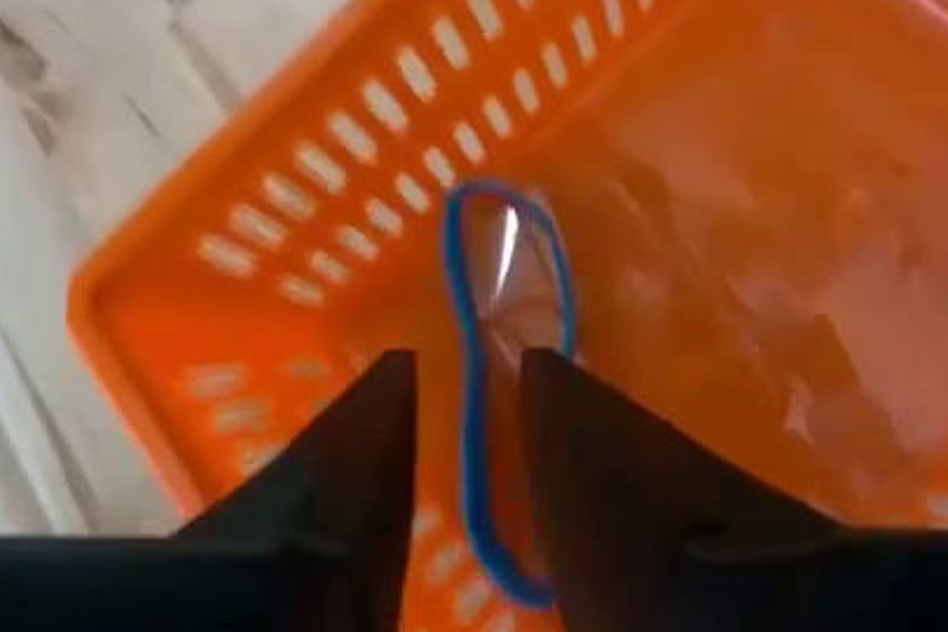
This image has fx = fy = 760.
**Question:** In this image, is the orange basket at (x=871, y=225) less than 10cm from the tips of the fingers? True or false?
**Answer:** true

